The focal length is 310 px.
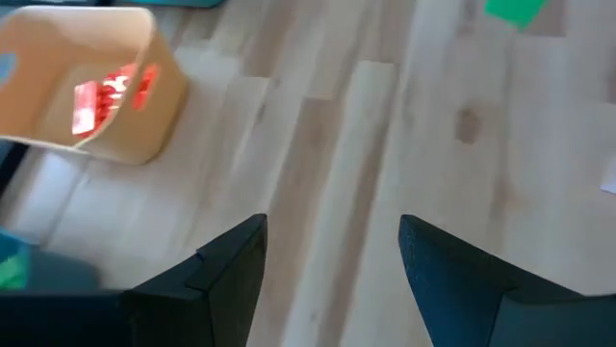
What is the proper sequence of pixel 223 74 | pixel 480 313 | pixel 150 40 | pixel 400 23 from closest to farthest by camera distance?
pixel 480 313 < pixel 150 40 < pixel 400 23 < pixel 223 74

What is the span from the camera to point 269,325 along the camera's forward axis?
246 millimetres

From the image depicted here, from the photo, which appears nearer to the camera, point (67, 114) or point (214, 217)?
point (214, 217)

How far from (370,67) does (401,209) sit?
0.475 ft

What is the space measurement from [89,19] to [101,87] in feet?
0.221

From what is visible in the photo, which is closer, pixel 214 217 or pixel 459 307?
pixel 459 307

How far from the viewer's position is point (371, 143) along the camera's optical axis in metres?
0.280

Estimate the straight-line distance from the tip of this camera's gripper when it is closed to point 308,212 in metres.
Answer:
0.162

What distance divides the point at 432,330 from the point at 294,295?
0.588 feet

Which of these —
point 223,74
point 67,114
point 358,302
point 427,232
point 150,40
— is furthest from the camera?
point 67,114

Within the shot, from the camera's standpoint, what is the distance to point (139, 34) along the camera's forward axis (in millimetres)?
318

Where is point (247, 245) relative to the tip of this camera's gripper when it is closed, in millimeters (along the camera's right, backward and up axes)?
(-26, 28, 1)

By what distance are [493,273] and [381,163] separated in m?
0.209

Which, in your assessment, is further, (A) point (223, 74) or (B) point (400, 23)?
(A) point (223, 74)

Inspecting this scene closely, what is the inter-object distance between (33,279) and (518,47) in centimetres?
43.8

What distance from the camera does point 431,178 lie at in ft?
0.845

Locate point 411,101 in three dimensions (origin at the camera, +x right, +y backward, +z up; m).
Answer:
(0.093, -0.285, 0.068)

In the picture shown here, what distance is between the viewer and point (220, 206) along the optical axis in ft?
0.952

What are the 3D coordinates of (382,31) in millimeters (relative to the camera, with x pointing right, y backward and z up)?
(74, -319, 149)

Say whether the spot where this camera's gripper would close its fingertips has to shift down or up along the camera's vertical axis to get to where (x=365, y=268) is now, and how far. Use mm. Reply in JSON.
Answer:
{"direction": "down", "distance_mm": 53}

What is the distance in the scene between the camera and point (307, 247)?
0.854 ft

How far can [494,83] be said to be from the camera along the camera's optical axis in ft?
0.899

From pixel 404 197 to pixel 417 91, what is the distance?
0.103m

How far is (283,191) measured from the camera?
0.282 meters

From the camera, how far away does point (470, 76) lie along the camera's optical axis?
0.281 meters

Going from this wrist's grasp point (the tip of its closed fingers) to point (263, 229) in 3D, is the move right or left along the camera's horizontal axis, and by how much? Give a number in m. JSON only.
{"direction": "left", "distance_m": 0.024}

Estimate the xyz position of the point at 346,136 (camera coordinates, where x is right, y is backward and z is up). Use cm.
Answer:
(3.3, -28.8, 3.7)
